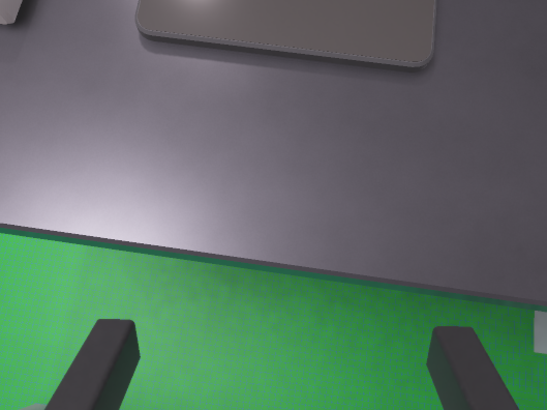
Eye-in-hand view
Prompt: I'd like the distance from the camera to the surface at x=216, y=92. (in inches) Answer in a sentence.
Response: The surface at x=216, y=92 sits 9.3 in from the camera.

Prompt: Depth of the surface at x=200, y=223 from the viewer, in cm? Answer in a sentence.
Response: The surface at x=200, y=223 lies at roughly 21.8 cm from the camera.

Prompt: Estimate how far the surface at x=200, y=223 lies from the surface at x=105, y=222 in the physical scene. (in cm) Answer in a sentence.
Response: distance from the surface at x=105, y=222 to the surface at x=200, y=223 is roughly 4.6 cm

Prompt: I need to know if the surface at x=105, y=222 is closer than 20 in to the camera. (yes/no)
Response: yes

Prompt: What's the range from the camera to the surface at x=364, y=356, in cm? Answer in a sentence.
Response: From the viewpoint of this photo, the surface at x=364, y=356 is 86.5 cm away.

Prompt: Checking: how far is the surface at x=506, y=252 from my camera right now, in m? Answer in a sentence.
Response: The surface at x=506, y=252 lies at roughly 0.217 m from the camera.

